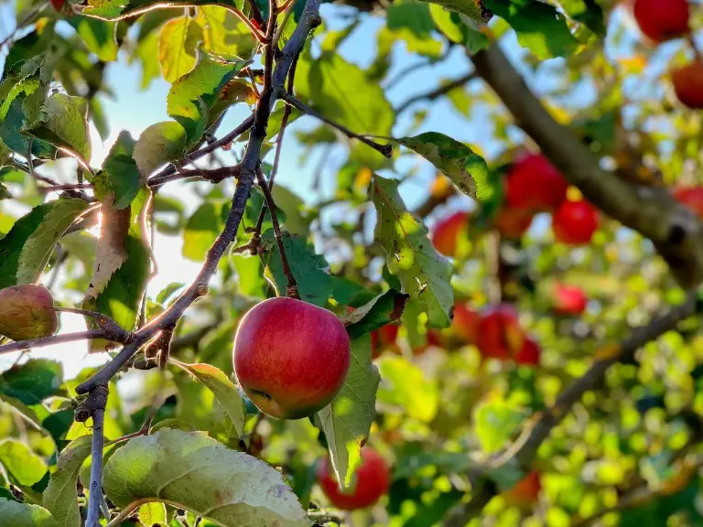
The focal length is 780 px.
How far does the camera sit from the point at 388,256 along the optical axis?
101cm

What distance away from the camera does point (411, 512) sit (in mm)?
2132

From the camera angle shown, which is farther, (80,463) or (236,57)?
(236,57)

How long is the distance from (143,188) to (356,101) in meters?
0.95

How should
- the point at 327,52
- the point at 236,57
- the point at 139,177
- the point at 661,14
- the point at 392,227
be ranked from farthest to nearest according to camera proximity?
1. the point at 661,14
2. the point at 327,52
3. the point at 392,227
4. the point at 236,57
5. the point at 139,177

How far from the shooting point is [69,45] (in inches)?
69.1

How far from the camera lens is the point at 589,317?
3.66 m

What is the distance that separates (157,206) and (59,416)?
40.1 inches

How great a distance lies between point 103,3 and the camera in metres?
0.78

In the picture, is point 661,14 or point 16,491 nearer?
point 16,491

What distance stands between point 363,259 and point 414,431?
77 cm

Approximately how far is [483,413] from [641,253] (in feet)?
7.58

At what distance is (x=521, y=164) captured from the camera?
8.82ft

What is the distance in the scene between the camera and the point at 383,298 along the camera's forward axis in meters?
0.82

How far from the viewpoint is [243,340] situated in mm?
833

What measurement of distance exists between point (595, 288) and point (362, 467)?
201cm

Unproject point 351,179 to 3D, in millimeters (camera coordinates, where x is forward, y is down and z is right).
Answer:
(2300, -245, 1)

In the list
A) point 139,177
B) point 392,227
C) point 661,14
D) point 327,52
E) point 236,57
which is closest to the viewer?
point 139,177

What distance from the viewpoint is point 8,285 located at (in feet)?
2.64

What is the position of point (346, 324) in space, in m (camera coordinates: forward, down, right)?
(0.88, 0.07, -0.01)

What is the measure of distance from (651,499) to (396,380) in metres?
0.77

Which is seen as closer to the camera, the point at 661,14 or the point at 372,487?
the point at 372,487

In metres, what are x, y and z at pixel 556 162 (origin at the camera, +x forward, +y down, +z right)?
(2.14, -0.27, 0.55)
